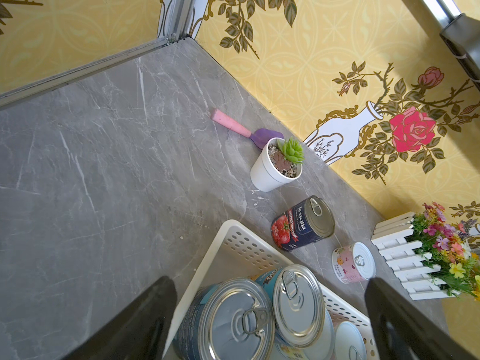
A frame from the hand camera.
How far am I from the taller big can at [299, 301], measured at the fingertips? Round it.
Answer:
About 20 cm.
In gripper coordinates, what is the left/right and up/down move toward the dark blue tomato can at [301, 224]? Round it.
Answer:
6 cm to the right, 14 cm down.
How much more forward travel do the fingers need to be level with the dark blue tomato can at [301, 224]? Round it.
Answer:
About 21 cm.
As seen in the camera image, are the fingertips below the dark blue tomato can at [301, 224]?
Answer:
Yes.
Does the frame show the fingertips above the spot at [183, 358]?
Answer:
Yes.
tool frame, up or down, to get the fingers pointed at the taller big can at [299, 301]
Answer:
Down.
